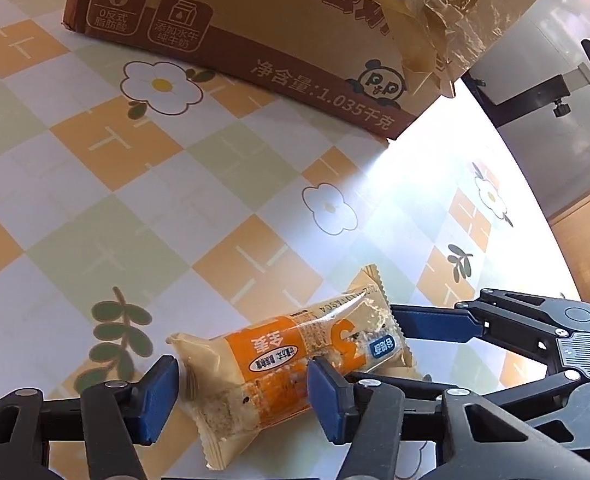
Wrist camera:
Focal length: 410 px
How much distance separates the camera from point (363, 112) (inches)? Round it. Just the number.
13
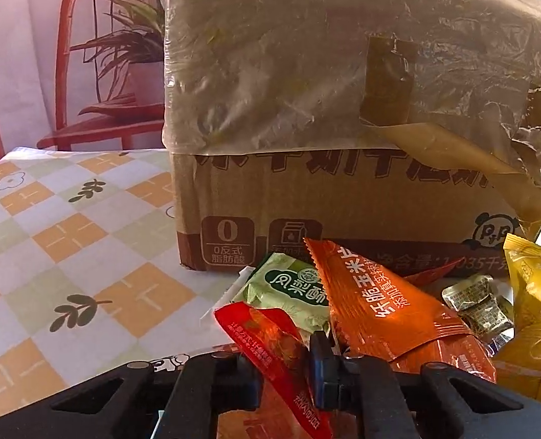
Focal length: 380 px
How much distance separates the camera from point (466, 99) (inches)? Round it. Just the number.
8
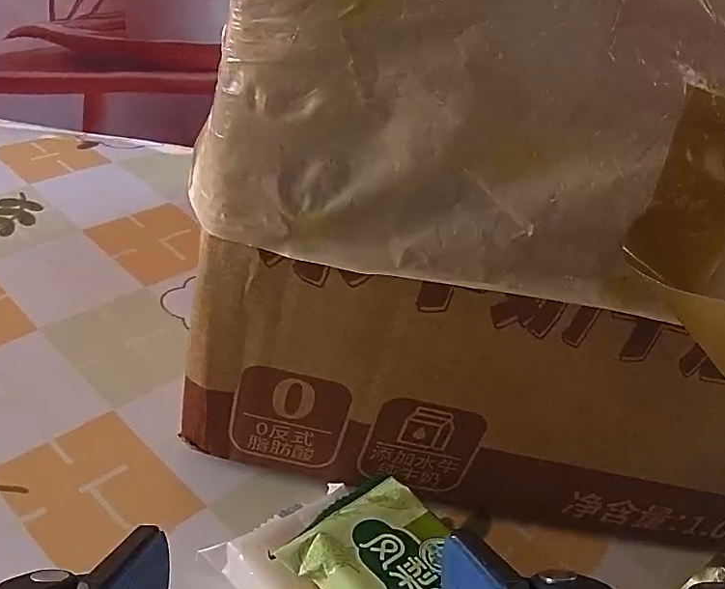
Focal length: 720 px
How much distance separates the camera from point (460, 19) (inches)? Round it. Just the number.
6
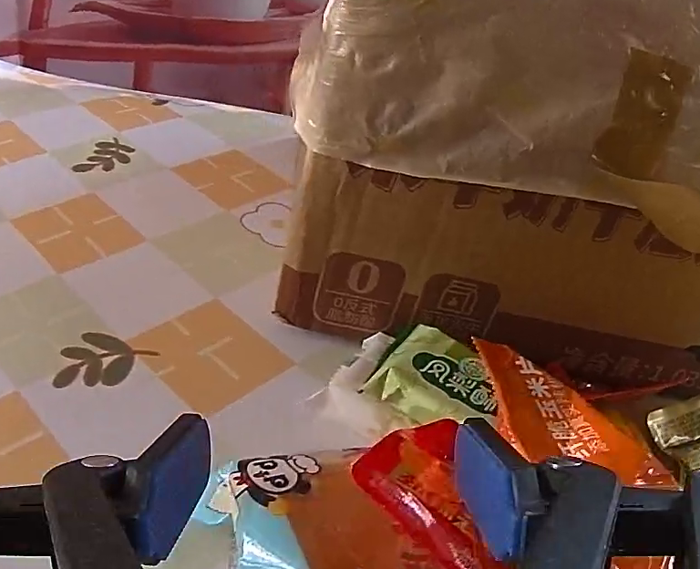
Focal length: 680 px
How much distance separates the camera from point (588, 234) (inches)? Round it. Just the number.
11
